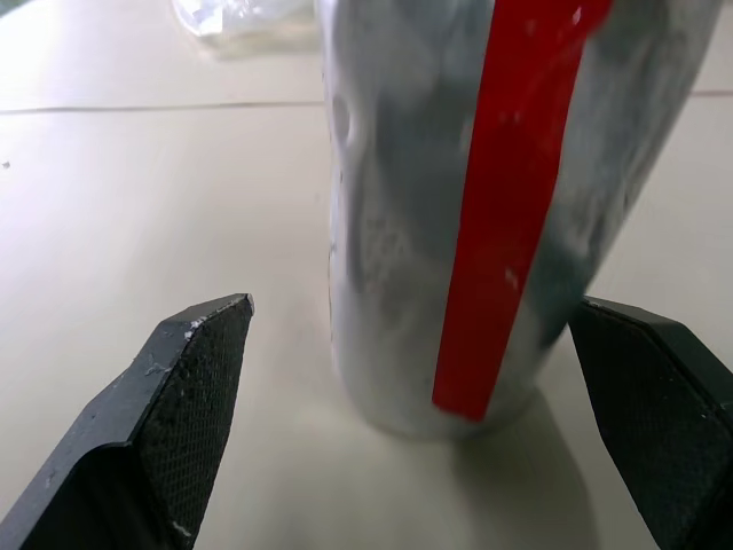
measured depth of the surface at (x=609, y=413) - 8.2 cm
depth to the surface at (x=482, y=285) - 6.7 cm
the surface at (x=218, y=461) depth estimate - 7.9 cm
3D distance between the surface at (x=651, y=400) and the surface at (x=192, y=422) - 7.3 cm
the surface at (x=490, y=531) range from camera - 8.9 cm
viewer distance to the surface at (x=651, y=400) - 7.1 cm
